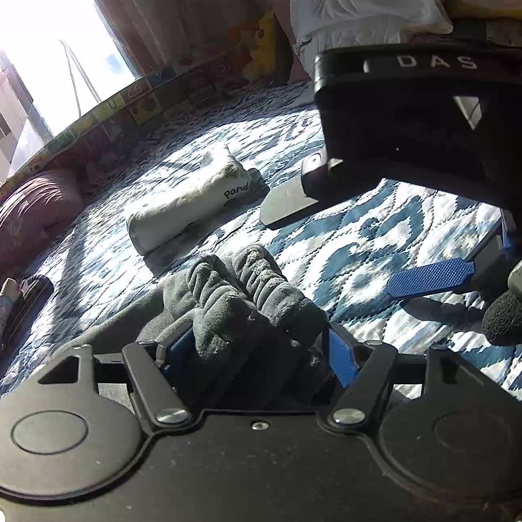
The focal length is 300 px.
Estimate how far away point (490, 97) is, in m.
0.054
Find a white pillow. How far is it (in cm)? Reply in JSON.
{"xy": [360, 19], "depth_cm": 55.3}
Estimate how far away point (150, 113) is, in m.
1.539
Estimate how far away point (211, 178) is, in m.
0.418
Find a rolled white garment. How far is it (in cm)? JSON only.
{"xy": [187, 212], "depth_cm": 41.0}
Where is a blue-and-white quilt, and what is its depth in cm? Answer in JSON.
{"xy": [392, 225], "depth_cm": 24.2}
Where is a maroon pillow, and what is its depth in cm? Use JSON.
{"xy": [19, 225], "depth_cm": 96.3}
